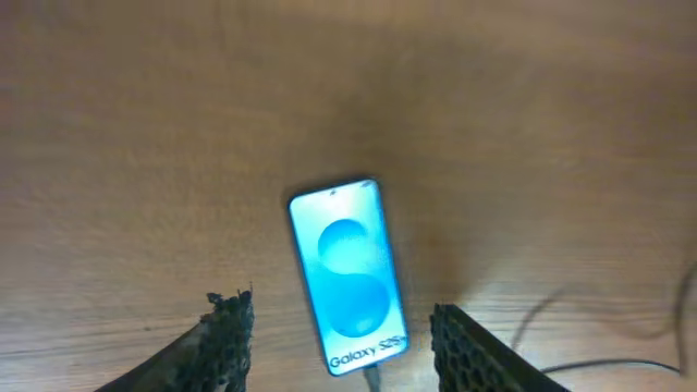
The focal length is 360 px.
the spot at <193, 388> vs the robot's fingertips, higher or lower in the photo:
lower
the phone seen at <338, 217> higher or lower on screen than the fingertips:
higher
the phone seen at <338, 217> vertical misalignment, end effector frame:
down by 3 in
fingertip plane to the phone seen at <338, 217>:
7 in
